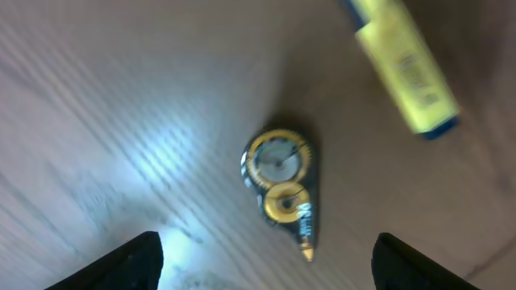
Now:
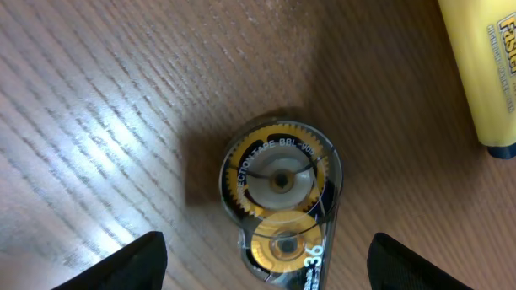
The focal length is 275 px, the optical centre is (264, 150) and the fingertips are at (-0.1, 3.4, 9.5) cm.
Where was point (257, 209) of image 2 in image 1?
[267, 182]
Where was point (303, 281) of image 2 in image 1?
[299, 228]
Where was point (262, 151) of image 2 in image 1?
[265, 147]
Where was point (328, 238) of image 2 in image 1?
[314, 196]
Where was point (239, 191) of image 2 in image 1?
[255, 172]
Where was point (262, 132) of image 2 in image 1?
[264, 136]
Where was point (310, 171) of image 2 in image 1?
[296, 157]
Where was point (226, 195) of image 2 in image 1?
[249, 175]
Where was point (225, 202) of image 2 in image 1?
[249, 180]
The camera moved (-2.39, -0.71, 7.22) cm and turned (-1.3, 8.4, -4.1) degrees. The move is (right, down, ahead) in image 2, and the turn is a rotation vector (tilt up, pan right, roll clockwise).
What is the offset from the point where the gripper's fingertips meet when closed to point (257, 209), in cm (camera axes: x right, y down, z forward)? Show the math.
Same point in image 1: (267, 182)
Lens distortion: small
Without the rotation = (267, 182) rotated by (1.3, -8.4, 4.1) degrees = (224, 175)
Shift in y = 175 - 209 = -34 px
Pixels from centre = 175 - 150 = 25 px
Depth = (focal length * move down - pixels from centre * move ahead) / shift = (275 * (-0.71) - 25 * 7.22) / (-34) = (-195.25 - 180.5) / (-34) = -375.75 / (-34) = 11.1 cm
Right of the camera = (x - centre x) * depth / focal length = (257 - 264) * 11.1 / 275 = -0.3 cm
Down from the camera = (y - centre y) * depth / focal length = (209 - 150) * 11.1 / 275 = 2.4 cm
From the fingertips = (right, down, depth) - fingertips = (-0.3, 2.4, 11.1) - (-0.1, 3.4, 9.5) = (-0.2, -1.0, 1.6) cm
Is that point where the fingertips would close? no
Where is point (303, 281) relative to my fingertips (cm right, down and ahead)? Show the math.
Same point in image 1: (299, 228)
Lens distortion: small
Without the rotation = (299, 228) rotated by (1.3, -8.4, 4.1) degrees = (253, 222)
Shift in y = 222 - 281 = -59 px
Pixels from centre = 222 - 150 = 72 px
Depth = (focal length * move down - pixels from centre * move ahead) / shift = (275 * (-0.71) - 72 * 7.22) / (-59) = (-195.25 - 519.84) / (-59) = -715.09 / (-59) = 12.1 cm
Right of the camera = (x - centre x) * depth / focal length = (303 - 264) * 12.1 / 275 = 1.7 cm
Down from the camera = (y - centre y) * depth / focal length = (281 - 150) * 12.1 / 275 = 5.8 cm
From the fingertips = (right, down, depth) - fingertips = (1.7, 5.8, 12.1) - (-0.1, 3.4, 9.5) = (1.8, 2.4, 2.6) cm
Is that point where the fingertips would close? no
